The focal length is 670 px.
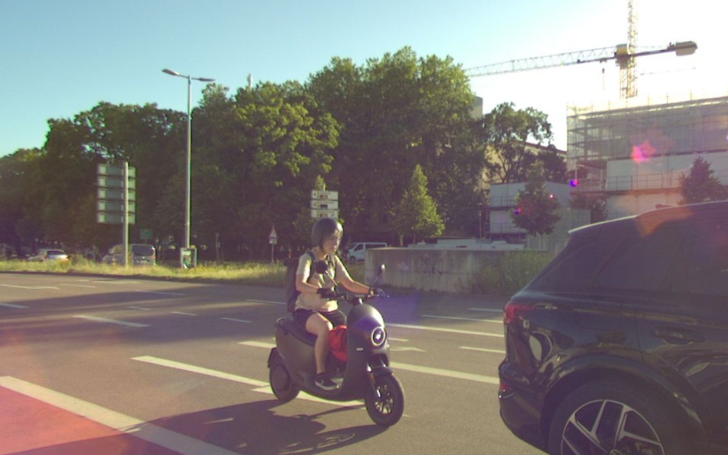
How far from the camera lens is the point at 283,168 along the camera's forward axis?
6280cm

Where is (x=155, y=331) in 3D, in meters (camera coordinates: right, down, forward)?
(-3.52, 1.73, 11.97)

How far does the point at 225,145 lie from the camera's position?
62.5 m

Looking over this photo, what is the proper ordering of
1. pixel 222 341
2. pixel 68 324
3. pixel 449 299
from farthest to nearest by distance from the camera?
pixel 449 299 → pixel 68 324 → pixel 222 341

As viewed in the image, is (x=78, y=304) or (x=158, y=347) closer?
(x=158, y=347)

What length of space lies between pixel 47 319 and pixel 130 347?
5430 mm

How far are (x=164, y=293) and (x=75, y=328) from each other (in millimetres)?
8556

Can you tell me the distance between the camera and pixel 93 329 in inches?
498

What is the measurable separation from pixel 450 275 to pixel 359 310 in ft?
37.3

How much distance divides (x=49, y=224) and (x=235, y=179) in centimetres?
2956

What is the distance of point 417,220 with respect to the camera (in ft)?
133

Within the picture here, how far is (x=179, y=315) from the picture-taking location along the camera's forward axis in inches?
571

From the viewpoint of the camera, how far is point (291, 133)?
221 ft

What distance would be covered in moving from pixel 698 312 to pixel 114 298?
1882 centimetres

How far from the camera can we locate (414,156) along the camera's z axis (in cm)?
7829

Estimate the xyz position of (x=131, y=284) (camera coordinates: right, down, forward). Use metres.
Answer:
(-8.52, 2.08, 26.05)

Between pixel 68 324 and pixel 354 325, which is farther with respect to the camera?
pixel 68 324

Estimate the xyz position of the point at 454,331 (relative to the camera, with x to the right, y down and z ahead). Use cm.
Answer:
(147, 162, 1064)

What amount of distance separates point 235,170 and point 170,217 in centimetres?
744

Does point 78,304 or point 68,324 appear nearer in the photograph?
point 68,324

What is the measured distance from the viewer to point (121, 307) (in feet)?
55.0

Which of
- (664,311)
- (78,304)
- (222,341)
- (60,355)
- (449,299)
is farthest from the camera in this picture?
(78,304)

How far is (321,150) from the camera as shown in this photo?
70.4 metres
